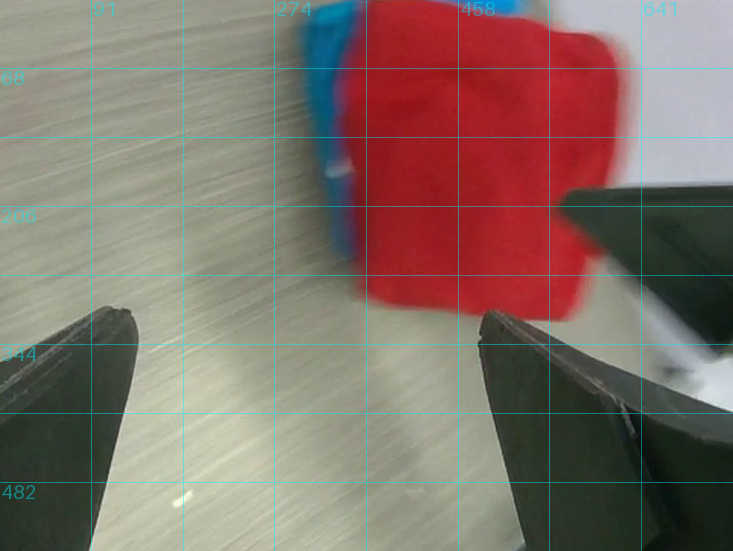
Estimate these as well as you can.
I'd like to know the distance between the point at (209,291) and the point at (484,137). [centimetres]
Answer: approximately 20.9 cm
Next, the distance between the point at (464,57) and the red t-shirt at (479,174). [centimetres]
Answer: approximately 7.7 cm
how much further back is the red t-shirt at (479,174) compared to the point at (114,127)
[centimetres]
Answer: approximately 5.9 cm
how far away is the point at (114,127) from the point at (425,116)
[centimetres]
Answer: approximately 19.2 cm
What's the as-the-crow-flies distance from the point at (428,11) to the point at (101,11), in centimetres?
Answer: approximately 20.4 cm
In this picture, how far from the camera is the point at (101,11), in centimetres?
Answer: approximately 34.3 cm
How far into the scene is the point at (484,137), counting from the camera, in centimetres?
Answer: approximately 40.5 cm
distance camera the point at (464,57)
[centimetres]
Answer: approximately 39.1 cm
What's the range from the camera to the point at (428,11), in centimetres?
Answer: approximately 37.9 cm
